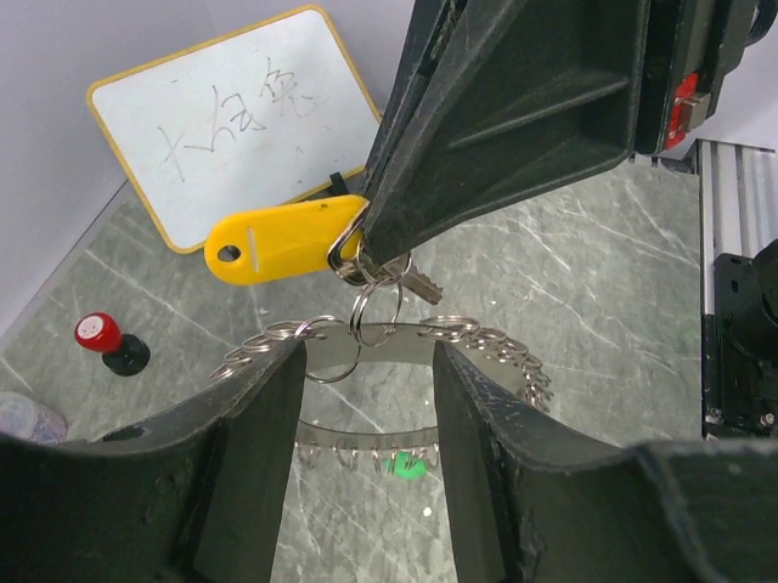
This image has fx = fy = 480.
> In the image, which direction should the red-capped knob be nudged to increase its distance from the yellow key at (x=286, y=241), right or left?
left
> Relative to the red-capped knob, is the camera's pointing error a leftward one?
no
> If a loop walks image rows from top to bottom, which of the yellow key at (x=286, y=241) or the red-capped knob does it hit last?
the red-capped knob
